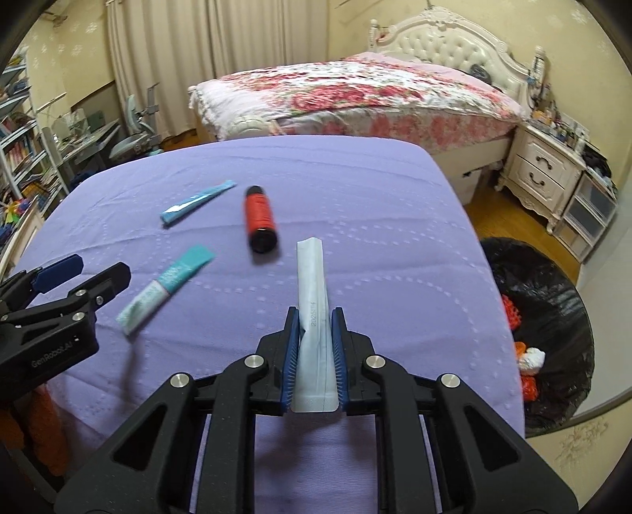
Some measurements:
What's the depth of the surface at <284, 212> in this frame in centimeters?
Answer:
Approximately 21.0 centimetres.
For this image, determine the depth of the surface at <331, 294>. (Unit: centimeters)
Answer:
About 15.3 centimetres from the camera.
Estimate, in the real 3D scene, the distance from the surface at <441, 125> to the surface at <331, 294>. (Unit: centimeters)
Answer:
That's roughly 84.8 centimetres.
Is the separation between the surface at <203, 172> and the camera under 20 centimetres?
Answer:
no
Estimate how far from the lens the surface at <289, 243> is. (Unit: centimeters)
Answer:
Somewhere near 18.5 centimetres.
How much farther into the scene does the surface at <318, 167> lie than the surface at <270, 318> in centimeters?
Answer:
The gap is 11.9 centimetres.
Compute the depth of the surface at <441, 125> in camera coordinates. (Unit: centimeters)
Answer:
Looks like 69.4 centimetres.
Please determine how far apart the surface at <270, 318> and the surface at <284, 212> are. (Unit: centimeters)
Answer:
They're about 10.0 centimetres apart.
